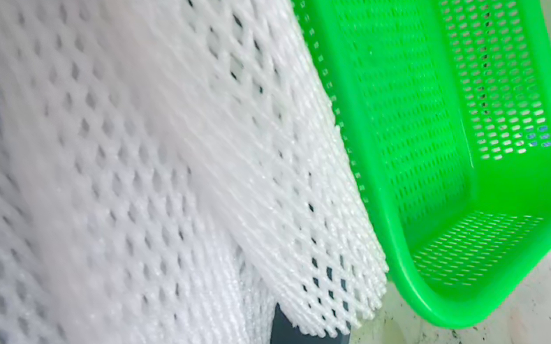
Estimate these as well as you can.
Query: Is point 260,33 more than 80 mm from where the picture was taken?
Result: Yes.
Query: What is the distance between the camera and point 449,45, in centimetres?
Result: 43.8 cm.
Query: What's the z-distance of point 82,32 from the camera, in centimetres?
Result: 18.2 cm.
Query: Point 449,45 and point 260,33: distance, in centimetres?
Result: 32.9 cm.
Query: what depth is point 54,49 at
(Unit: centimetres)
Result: 17.9 cm.
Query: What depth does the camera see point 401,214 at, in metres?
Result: 0.375 m.
